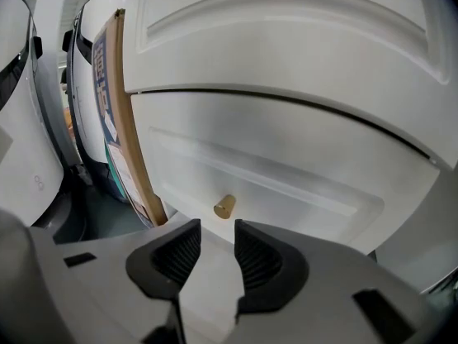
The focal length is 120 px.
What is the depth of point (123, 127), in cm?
19.1
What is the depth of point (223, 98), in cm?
9.3
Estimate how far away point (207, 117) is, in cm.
10.9
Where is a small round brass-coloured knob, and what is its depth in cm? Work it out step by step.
Pixel: (224, 206)
Endpoints: (217, 216), (235, 198)
Span in pixels = √((235 - 217)² + (216 - 198)²) = 25 px
True span ≈ 2.8 cm
Distance = focal length · true span / span in pixels = 120 · 2.8 / 25 = 13.4 cm
